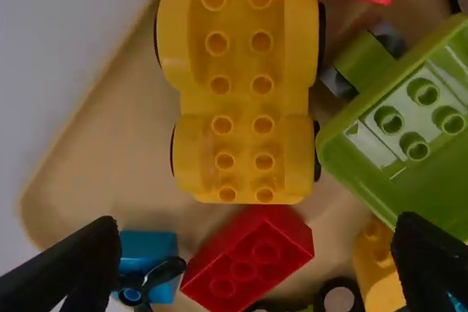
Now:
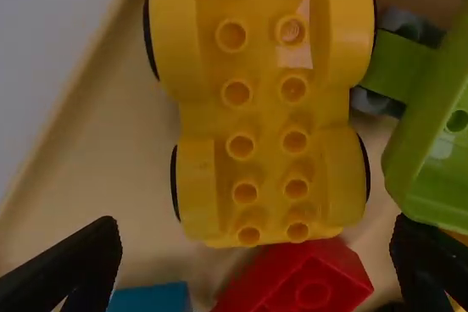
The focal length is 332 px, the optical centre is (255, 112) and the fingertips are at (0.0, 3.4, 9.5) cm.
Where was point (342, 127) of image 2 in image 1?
[300, 117]
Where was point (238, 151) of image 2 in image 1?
[220, 129]
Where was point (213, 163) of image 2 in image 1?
[201, 136]
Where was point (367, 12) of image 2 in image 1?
[314, 32]
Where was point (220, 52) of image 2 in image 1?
[208, 55]
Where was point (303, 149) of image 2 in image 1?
[269, 131]
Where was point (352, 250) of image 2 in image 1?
[306, 225]
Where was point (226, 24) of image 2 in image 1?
[213, 34]
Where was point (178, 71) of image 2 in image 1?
[175, 67]
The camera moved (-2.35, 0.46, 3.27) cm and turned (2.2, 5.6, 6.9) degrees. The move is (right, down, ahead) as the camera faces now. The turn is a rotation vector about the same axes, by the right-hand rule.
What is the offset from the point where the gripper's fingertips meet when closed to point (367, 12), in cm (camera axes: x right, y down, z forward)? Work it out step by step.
Same point in image 1: (314, 32)
Lens distortion: small
Without the rotation = (314, 32) rotated by (-2.2, -5.6, -6.9) degrees = (272, 42)
Disparity in x = 272 - 367 = -95 px
Pixels from centre = 272 - 255 = 17 px
Depth = (focal length * move right - pixels from centre * move ahead) / disparity = (332 * (-2.35) - 17 * 3.27) / (-95) = (-780.2 - 55.59) / (-95) = -835.79 / (-95) = 8.8 cm
Right of the camera = (x - centre x) * depth / focal length = (367 - 255) * 8.8 / 332 = 3.0 cm
Down from the camera = (y - centre y) * depth / focal length = (12 - 112) * 8.8 / 332 = -2.7 cm
From the fingertips = (right, down, depth) - fingertips = (3.0, -2.7, 8.8) - (0.0, 3.4, 9.5) = (3.0, -6.1, -0.7) cm
Between the fingers? no
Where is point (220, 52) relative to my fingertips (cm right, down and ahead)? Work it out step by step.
Same point in image 1: (208, 55)
Lens distortion: small
Without the rotation = (208, 55) rotated by (-2.2, -5.6, -6.9) degrees = (169, 75)
Disparity in x = 169 - 220 = -51 px
Pixels from centre = 169 - 255 = -86 px
Depth = (focal length * move right - pixels from centre * move ahead) / disparity = (332 * (-2.35) - (-86) * 3.27) / (-51) = (-780.2 - (-281.22)) / (-51) = -498.98 / (-51) = 9.8 cm
Right of the camera = (x - centre x) * depth / focal length = (220 - 255) * 9.8 / 332 = -1.0 cm
Down from the camera = (y - centre y) * depth / focal length = (52 - 112) * 9.8 / 332 = -1.8 cm
From the fingertips = (right, down, depth) - fingertips = (-1.0, -1.8, 9.8) - (0.0, 3.4, 9.5) = (-1.0, -5.2, 0.3) cm
Between the fingers? no
